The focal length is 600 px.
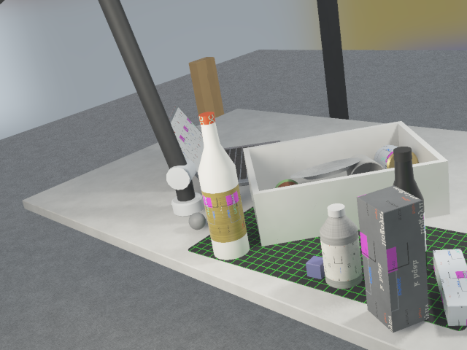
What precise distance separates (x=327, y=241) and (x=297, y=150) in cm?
48.4

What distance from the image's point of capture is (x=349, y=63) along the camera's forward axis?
5.838 meters

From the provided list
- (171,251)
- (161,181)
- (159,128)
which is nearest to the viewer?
(171,251)

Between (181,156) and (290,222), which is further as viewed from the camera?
(181,156)

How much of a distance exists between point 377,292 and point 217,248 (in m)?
0.391

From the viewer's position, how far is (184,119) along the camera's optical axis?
179.8 cm

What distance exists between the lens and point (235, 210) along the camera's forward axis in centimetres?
120.0

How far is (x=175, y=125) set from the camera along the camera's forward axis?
5.540ft

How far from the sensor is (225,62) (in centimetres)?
696.9

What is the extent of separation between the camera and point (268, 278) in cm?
114.1

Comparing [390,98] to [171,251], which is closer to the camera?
[171,251]

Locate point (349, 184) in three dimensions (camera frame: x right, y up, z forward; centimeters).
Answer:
(23.7, -2.0, 122.3)

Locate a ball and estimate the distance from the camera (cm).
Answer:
(197, 221), 136.4 cm

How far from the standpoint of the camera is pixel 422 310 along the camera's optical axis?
0.939 m

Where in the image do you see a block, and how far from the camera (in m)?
(315, 267), 1.102 m

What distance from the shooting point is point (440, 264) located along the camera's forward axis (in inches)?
40.24

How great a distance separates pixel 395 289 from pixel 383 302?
0.126ft

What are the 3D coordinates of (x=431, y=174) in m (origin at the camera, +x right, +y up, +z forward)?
(0.404, 0.001, 1.224)

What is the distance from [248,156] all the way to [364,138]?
29.8 centimetres
